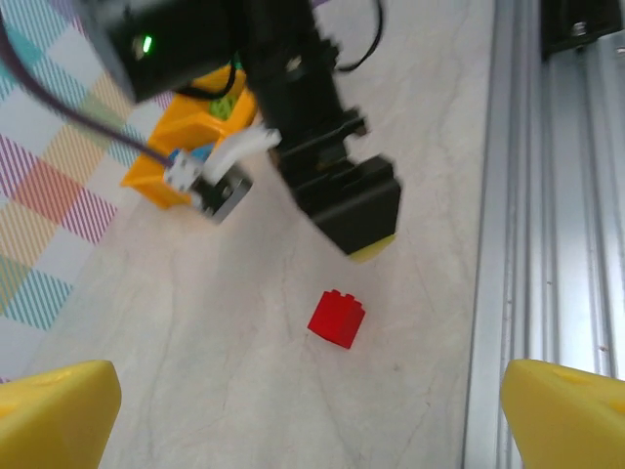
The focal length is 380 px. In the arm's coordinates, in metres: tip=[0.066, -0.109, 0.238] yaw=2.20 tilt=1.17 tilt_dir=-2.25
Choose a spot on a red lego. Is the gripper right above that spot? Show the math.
Red lego: pixel (337, 318)
Where the gripper would land: (489, 466)
Gap right in the image ≈ -0.091 m
Gap up in the image ≈ 0.117 m
Image right, in the arm's axes = (cos(yaw), sin(yaw)) = (cos(2.20), sin(2.20)) = (-0.589, 0.808)
Image up, in the arm's axes = (-sin(yaw), cos(yaw)) = (-0.808, -0.589)
Move = gap right × image right + gap up × image up = -0.091 × (-0.589, 0.808) + 0.117 × (-0.808, -0.589) = (-0.041, -0.142) m
Target = tip + move = (0.066, -0.109) + (-0.041, -0.142) = (0.025, -0.251) m
Distance to move = √((-0.041)² + (-0.142)²) = 0.148 m
Lined up (within 0.02 m)? 0.148 ≥ 0.02, so no
